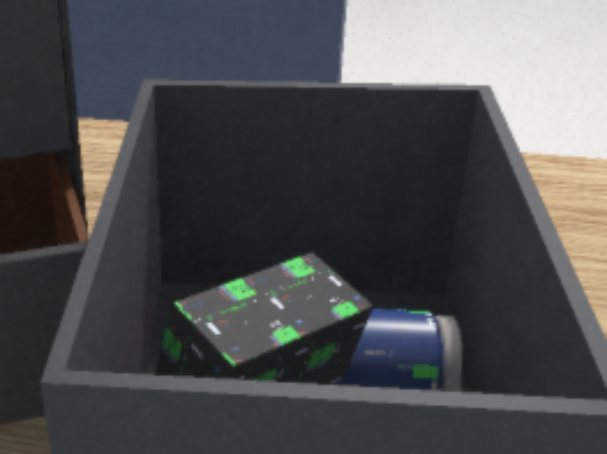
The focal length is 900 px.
ok so the spot at (485, 102) and the box seen at (268, 328), which one is further away from the camera in this shot
Answer: The spot at (485, 102)
what depth is the spot at (21, 222) at
[mm]
Answer: 961 mm
How far away from the viewer does the spot at (416, 386) sit, in mm?
Answer: 719 mm
